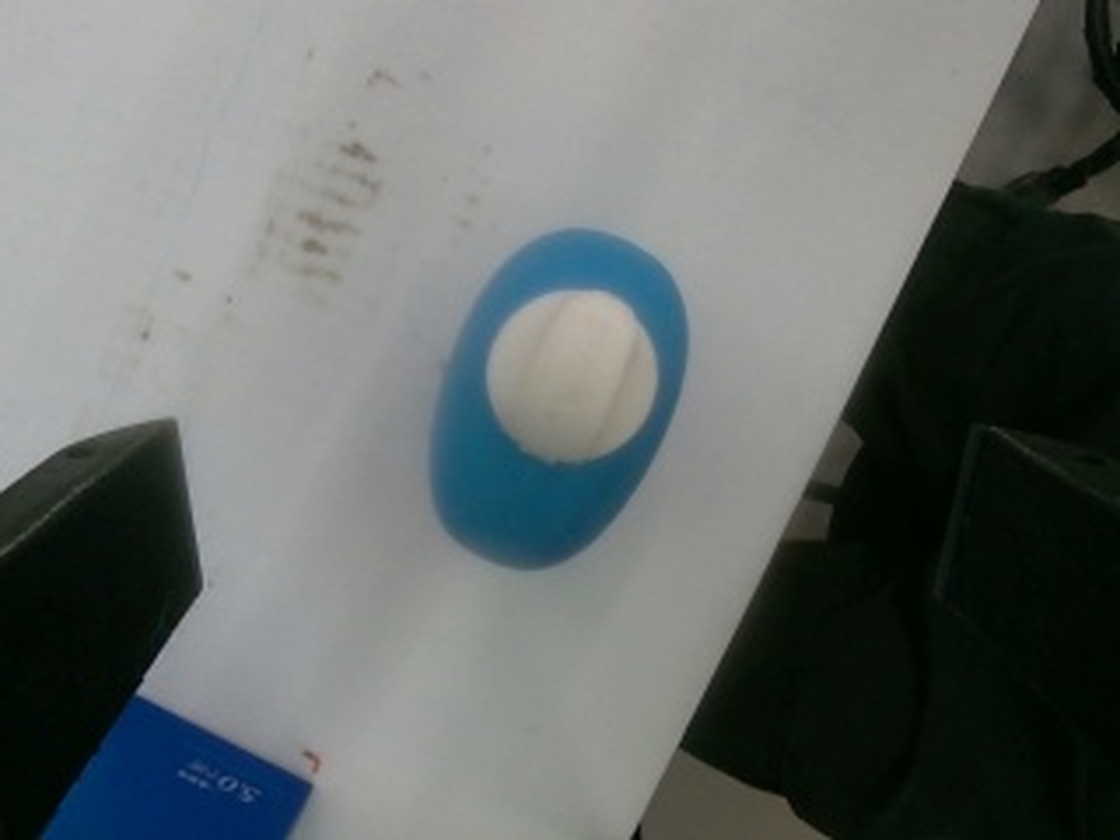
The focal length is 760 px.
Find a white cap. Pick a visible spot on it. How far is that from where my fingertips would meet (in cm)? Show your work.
Where the fingertips would meet: at (555, 471), depth ≈ 11.4 cm
White cap: at (572, 372), depth ≈ 13.9 cm
Forward = object depth - fingertip depth = 13.9 - 11.4 = 2.5 cm
Right of the fingertips ≈ 0.5 cm
Down from the fingertips ≈ -1.6 cm
Total distance = √(forward² + right² + down²) = √(2.5² + 0.5² + (-1.6)²) = 3.0 cm
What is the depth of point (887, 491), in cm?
49.9
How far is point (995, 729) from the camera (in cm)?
41.9
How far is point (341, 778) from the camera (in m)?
0.34
